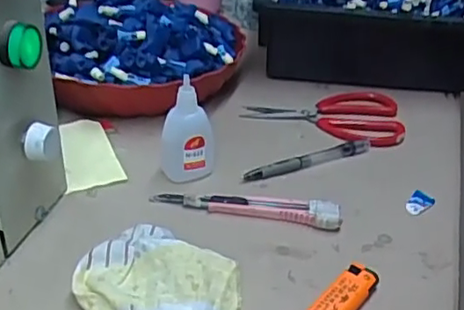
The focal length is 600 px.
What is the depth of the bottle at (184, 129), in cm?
49.8
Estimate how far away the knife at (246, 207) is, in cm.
48.1
